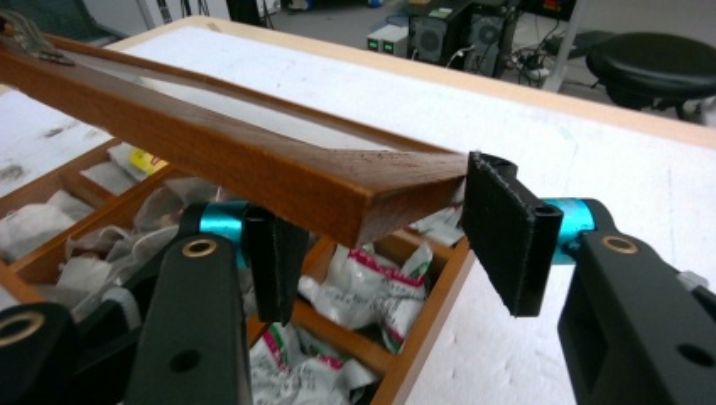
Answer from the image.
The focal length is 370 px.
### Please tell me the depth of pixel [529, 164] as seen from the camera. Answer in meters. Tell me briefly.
Pixel [529, 164] appears at a camera distance of 0.314 m.

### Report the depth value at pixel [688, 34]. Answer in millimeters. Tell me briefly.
From the lens, pixel [688, 34] is about 1326 mm away.

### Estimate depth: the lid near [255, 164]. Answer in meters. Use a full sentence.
In this image, the depth of the lid near [255, 164] is roughly 0.071 m.

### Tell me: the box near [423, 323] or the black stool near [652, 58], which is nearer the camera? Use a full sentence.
Between the box near [423, 323] and the black stool near [652, 58], the one more in the foreground is the box.

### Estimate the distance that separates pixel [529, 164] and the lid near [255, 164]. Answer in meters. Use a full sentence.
Taking depth into account, pixel [529, 164] and the lid near [255, 164] are 0.296 m apart.

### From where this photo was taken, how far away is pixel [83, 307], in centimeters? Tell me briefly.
The z-distance from the camera to pixel [83, 307] is 18.1 cm.

